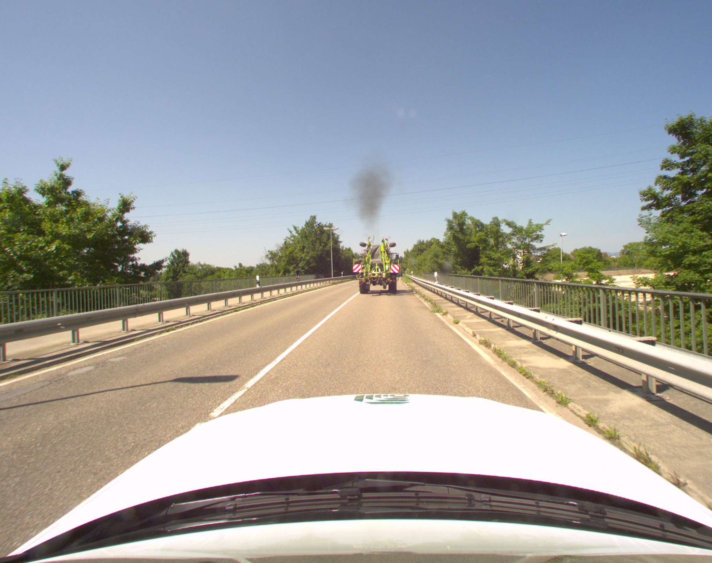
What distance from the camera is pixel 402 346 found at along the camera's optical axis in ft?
21.9

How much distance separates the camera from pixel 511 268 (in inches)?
817

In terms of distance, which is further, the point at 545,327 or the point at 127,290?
the point at 127,290

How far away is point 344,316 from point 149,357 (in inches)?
225

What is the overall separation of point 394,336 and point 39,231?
691 inches

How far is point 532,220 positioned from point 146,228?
22.3 meters

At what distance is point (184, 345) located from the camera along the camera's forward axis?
25.0 ft

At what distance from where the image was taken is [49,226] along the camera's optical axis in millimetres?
13616

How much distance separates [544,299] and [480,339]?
220 cm

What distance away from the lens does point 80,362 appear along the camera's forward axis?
6449 millimetres

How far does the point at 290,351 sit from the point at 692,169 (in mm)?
20711

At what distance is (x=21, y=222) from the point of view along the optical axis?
15.6 meters

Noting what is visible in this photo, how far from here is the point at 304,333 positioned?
8415mm

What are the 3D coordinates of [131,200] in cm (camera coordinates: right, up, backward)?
(-1067, 386, -1677)

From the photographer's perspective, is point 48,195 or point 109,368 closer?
point 109,368

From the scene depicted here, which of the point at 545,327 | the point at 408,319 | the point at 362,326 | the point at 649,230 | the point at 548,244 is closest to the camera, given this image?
the point at 545,327

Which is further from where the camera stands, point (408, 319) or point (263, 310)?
point (263, 310)

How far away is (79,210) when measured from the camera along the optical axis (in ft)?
49.0

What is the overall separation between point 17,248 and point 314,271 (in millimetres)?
40611

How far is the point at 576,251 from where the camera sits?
1808 cm

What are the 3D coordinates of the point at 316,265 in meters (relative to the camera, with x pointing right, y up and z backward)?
(-5.86, 2.45, -52.34)

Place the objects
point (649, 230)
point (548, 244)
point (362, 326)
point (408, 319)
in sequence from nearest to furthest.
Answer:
1. point (362, 326)
2. point (408, 319)
3. point (649, 230)
4. point (548, 244)

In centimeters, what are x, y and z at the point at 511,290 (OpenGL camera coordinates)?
(460, -26, -965)
